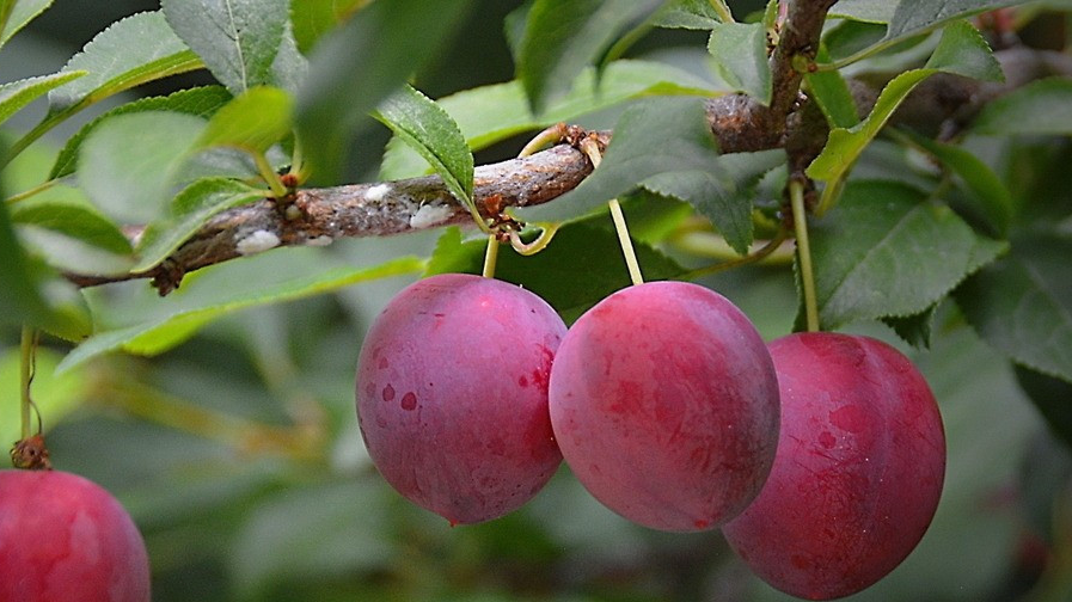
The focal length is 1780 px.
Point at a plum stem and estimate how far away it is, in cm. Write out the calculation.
Pixel: (803, 253)
Opposite edges: (794, 179), (814, 331)
Apparent size = sqrt((814 - 794)**2 + (331 - 179)**2) = 153 px
True size ~ 2.3 cm
Distance from the camera = focal length * true size / apparent size = 1780 * 2.3 / 153 = 26.8 cm
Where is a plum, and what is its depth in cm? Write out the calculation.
Pixel: (844, 467)
Opposite edges: (813, 597), (874, 341)
Apparent size = sqrt((874 - 813)**2 + (597 - 341)**2) = 263 px
True size ~ 3.6 cm
Distance from the camera = focal length * true size / apparent size = 1780 * 3.6 / 263 = 24.4 cm
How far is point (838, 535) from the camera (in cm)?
23.9
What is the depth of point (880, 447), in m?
0.24
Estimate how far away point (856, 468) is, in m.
0.24
